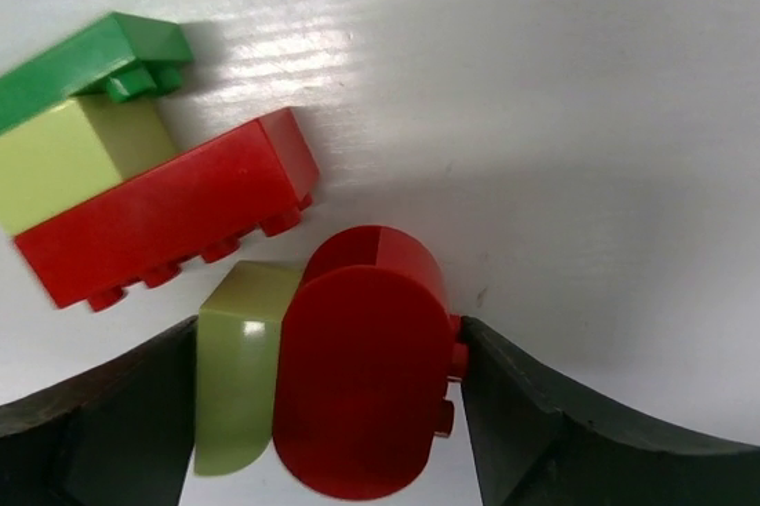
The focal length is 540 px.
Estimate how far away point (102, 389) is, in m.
0.093
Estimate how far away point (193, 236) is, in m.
0.114
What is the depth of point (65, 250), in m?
0.117
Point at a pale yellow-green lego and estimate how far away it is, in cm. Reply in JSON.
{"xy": [73, 152], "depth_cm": 11.0}
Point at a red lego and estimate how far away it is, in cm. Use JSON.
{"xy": [248, 179], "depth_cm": 10.9}
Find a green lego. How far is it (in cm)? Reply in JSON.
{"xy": [126, 55], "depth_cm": 10.3}
